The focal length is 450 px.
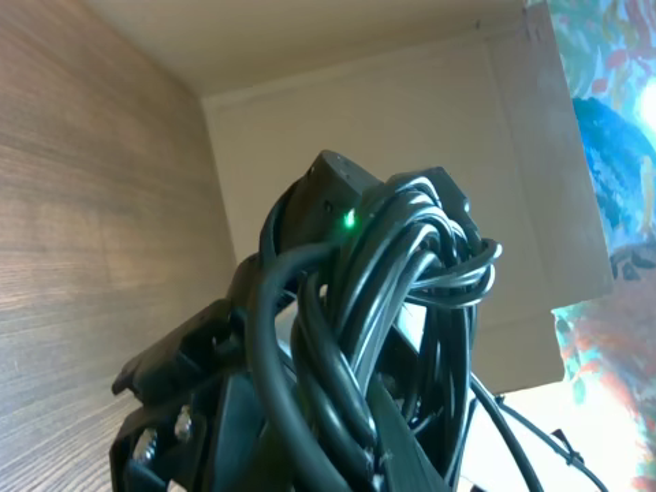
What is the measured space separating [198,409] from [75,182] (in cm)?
43.9

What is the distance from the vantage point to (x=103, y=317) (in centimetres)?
50.1

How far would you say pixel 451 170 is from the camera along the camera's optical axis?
938 mm

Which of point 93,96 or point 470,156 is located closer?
point 93,96

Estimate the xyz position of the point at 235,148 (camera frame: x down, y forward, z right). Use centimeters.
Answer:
(-22.1, 100.9, -20.8)

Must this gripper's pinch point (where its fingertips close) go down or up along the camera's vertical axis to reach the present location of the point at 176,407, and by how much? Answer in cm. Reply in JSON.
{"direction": "down", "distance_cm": 2.7}

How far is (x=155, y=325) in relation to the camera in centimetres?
60.4

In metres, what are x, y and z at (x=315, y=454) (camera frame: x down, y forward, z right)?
(0.032, 0.067, -0.002)

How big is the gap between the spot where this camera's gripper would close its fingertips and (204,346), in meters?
0.095

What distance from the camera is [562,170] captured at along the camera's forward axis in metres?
0.896

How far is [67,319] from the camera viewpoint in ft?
1.465

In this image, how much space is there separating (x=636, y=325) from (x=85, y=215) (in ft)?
8.011

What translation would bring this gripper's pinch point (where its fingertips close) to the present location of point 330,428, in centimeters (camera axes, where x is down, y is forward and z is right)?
(-0.4, -2.3, -0.2)

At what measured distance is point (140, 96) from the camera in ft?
2.337

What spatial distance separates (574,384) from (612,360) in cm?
22.1

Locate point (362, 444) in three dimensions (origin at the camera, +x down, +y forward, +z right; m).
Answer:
(0.033, 0.073, 0.006)

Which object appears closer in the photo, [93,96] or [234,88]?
[93,96]

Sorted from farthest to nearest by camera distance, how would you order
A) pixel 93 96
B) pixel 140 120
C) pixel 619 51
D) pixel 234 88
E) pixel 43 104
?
pixel 619 51
pixel 234 88
pixel 140 120
pixel 93 96
pixel 43 104

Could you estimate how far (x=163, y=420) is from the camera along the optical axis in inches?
6.56

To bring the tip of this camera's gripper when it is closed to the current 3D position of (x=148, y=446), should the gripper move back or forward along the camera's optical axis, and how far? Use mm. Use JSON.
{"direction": "forward", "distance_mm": 68}

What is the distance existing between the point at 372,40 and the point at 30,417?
84.9 centimetres

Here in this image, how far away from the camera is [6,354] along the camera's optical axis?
1.210ft

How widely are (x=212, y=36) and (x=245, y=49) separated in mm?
83

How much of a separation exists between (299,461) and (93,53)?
682mm

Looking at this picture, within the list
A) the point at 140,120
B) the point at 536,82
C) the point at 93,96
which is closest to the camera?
the point at 93,96

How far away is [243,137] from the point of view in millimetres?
1007

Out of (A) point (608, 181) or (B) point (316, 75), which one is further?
(A) point (608, 181)
